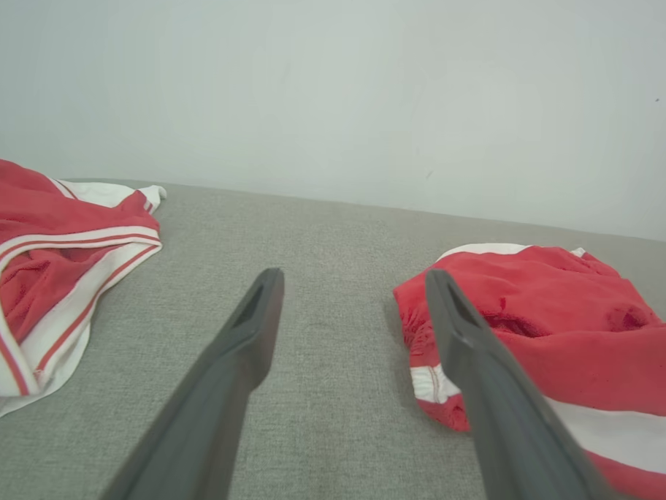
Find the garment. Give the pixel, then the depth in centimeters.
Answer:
(590,342), 19.7 centimeters

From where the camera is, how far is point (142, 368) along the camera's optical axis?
217 millimetres

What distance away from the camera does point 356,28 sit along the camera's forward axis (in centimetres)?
54.4

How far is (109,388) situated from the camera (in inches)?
8.00

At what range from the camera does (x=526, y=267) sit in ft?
0.984

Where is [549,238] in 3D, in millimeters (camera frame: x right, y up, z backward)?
(289, 15, -460)

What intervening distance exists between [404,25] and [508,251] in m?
0.393

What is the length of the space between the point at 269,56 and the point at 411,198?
34.1 centimetres

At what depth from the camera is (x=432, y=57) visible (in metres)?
0.567

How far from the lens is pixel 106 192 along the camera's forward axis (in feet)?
1.204

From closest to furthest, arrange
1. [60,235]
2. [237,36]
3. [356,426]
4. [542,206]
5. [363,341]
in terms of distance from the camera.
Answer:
[356,426] < [363,341] < [60,235] < [237,36] < [542,206]

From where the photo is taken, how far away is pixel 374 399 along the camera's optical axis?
0.217 metres

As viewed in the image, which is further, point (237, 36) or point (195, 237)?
point (237, 36)

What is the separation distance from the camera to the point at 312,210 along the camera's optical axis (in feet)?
1.422

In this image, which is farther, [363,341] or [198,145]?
[198,145]

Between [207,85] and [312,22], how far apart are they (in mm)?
188

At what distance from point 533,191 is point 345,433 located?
66.6cm

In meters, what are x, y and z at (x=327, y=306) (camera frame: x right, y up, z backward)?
(-0.004, -0.045, -0.279)
